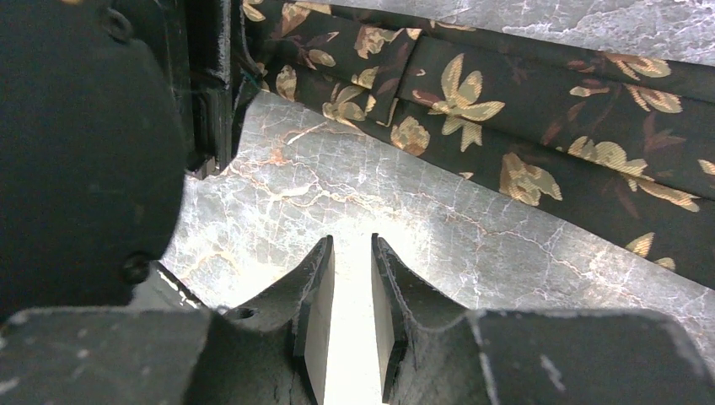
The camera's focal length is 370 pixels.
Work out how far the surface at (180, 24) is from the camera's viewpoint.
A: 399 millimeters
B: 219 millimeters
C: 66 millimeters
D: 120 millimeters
D
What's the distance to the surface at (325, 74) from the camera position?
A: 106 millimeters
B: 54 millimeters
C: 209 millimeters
C
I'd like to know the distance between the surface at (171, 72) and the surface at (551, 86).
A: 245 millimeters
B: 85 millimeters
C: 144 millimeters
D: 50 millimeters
C
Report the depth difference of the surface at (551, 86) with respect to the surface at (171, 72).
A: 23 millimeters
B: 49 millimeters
A
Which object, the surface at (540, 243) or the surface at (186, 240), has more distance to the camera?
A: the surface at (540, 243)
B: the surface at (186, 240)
B
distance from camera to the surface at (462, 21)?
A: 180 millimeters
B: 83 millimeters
A
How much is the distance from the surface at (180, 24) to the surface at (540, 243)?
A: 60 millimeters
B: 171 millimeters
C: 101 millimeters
B
